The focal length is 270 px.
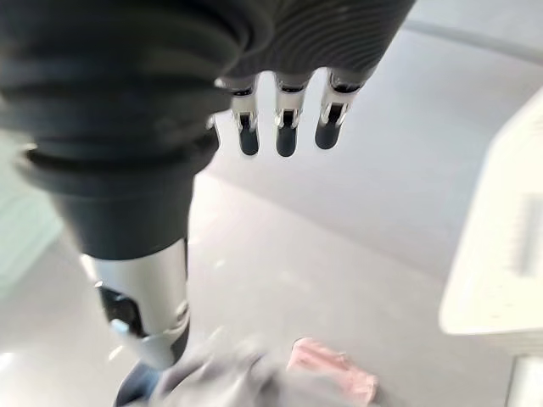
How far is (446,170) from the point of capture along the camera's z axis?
74.9cm

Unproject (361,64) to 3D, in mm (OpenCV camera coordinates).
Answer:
(36, -53, 94)

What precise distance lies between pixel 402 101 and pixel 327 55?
0.71m

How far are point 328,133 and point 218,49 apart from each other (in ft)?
0.49

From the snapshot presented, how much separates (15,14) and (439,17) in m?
0.69

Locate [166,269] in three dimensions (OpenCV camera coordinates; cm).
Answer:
(-2.5, 1.5, 7.5)

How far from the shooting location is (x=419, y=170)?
31.66 inches

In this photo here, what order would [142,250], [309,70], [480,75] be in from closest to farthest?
[142,250] < [309,70] < [480,75]

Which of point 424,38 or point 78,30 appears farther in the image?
point 424,38

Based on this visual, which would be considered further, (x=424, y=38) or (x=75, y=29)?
(x=424, y=38)

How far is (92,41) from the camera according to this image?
44 millimetres

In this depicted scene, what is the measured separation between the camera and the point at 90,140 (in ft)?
0.17

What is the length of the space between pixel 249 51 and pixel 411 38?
26.29 inches

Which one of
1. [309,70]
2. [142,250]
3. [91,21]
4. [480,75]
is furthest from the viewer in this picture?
[480,75]

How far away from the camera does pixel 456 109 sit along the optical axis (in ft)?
2.00

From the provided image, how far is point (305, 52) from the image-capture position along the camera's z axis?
0.09m

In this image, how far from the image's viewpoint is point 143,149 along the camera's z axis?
0.06 meters

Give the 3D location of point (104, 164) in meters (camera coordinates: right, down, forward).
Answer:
(-0.031, -0.011, 0.055)

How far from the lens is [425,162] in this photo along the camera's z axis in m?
0.77

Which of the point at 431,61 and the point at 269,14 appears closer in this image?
the point at 269,14

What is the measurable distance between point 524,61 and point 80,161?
715mm

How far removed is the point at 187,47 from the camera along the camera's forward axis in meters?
0.05

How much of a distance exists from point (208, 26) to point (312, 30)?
1.70 inches
